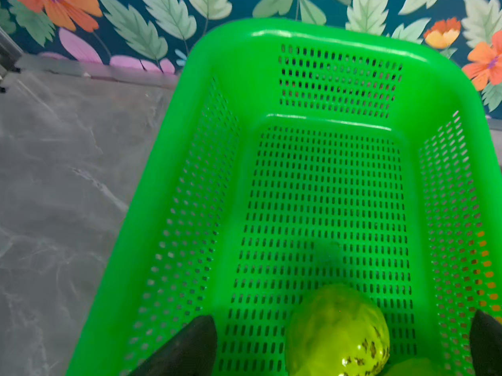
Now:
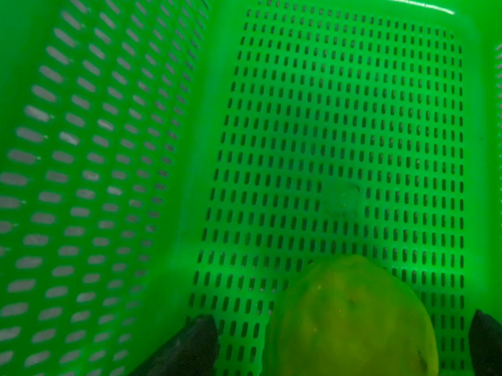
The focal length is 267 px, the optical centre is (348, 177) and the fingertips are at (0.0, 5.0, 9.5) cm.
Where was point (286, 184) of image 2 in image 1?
[290, 244]
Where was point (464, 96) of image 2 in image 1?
[403, 180]
